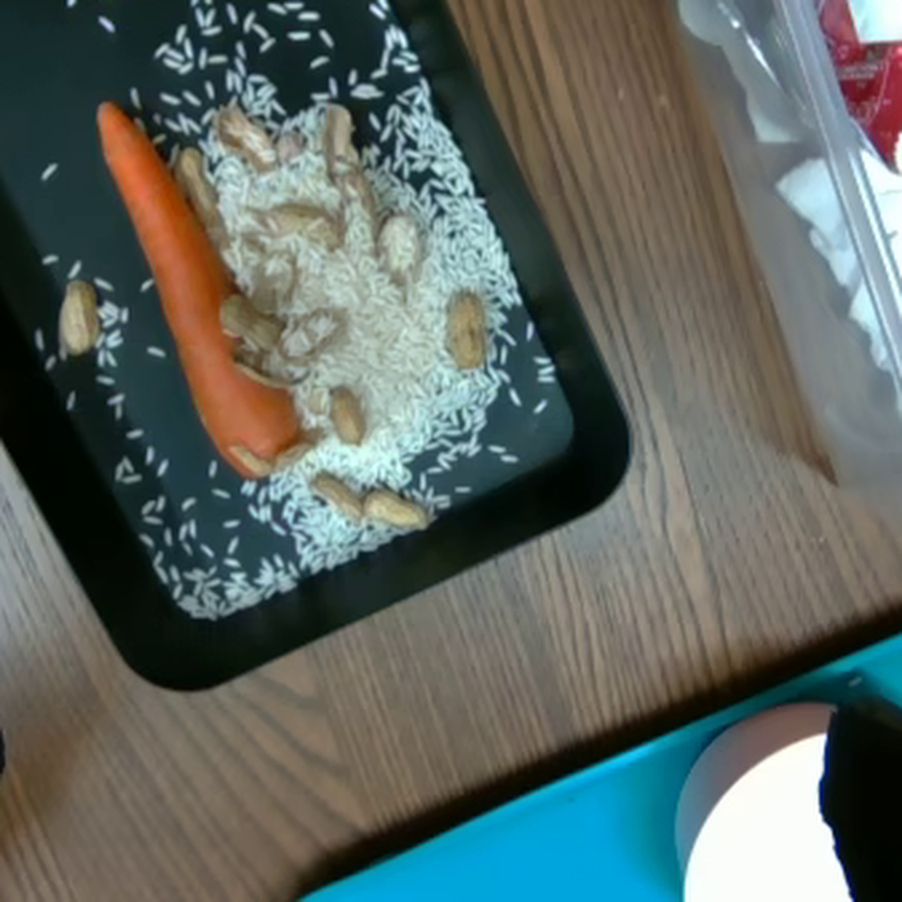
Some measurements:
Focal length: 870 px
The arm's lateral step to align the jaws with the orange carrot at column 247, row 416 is fifty-nine millimetres to the left.
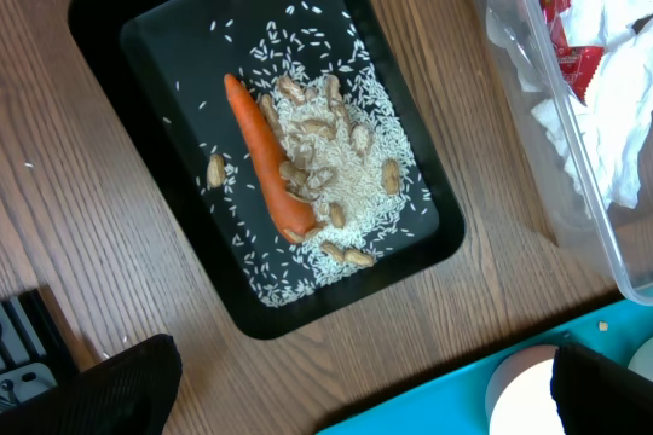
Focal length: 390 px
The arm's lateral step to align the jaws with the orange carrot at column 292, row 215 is fifty-nine millimetres to the left.
